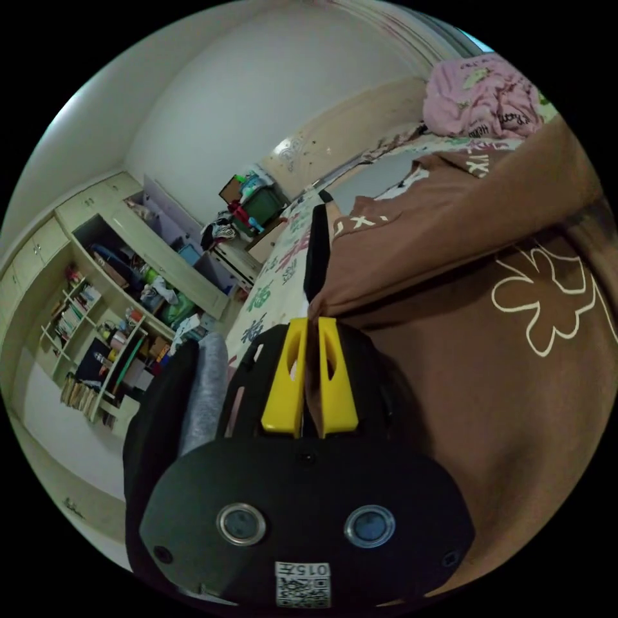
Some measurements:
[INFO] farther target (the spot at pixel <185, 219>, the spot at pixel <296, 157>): the spot at pixel <185, 219>
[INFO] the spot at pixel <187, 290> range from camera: 2.22 m
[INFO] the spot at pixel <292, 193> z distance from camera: 2.15 m
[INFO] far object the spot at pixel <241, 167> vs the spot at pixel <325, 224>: the spot at pixel <241, 167>
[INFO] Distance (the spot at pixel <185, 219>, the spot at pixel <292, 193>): 1.92 m
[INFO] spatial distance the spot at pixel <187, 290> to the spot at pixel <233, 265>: 0.77 m
